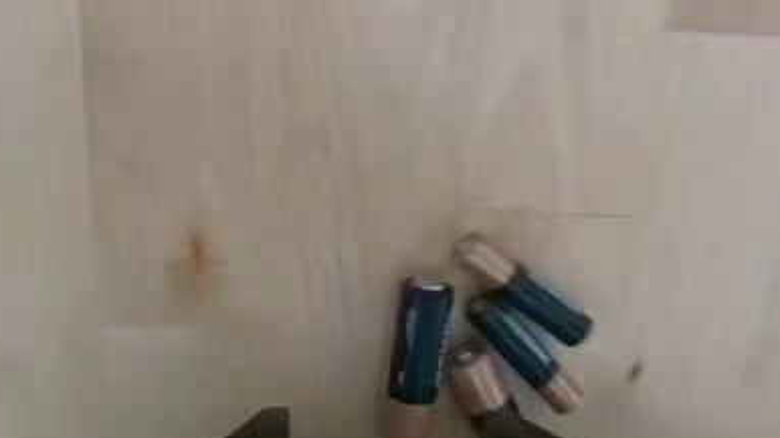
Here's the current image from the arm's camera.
Decreasing the gripper's distance from the dark battery at (502,325) requires a lateral move to the right.
Side of the small battery at (427,301) the gripper is on (as seen in the image): left
